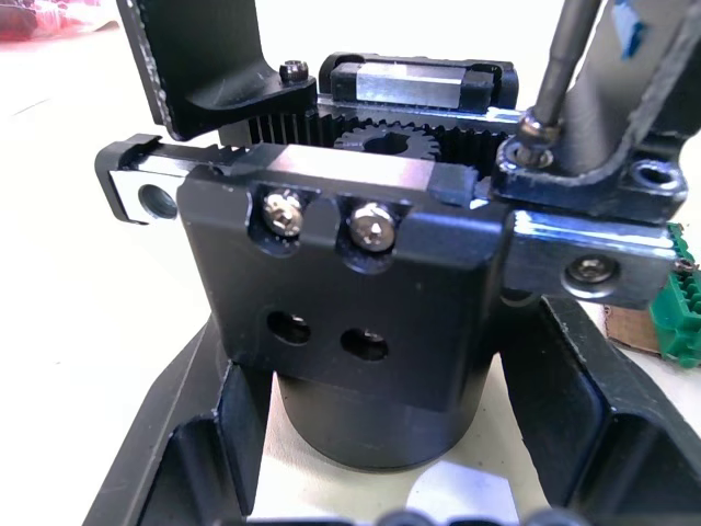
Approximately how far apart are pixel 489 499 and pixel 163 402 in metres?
0.07

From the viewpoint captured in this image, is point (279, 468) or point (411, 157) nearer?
point (411, 157)

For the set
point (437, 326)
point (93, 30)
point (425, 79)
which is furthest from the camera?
point (93, 30)

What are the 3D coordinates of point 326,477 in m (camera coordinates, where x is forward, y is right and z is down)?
(0.090, -0.005, 0.046)

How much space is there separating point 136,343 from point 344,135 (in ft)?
0.28

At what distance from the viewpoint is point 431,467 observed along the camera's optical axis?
9.1 centimetres

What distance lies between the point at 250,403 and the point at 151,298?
0.235 feet

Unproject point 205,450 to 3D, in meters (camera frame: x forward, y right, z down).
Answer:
(0.060, -0.021, 0.027)

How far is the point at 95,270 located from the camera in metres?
0.14

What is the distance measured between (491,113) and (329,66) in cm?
3.2

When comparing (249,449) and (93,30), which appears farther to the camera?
(93,30)

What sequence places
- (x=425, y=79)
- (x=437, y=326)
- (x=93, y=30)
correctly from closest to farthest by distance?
(x=437, y=326)
(x=425, y=79)
(x=93, y=30)

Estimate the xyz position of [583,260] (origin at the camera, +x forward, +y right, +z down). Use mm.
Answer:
(53, 29, 0)

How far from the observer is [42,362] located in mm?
110

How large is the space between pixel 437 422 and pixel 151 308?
0.09 m

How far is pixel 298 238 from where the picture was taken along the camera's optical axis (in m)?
0.05

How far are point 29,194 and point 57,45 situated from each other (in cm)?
21.5

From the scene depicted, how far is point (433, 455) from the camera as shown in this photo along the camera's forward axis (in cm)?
8.7

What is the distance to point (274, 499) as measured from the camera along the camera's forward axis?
87 mm

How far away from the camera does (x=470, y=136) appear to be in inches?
2.63

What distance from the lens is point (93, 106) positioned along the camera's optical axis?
235mm

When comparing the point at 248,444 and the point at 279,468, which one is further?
the point at 279,468

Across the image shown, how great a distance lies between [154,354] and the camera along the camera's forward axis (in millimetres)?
112
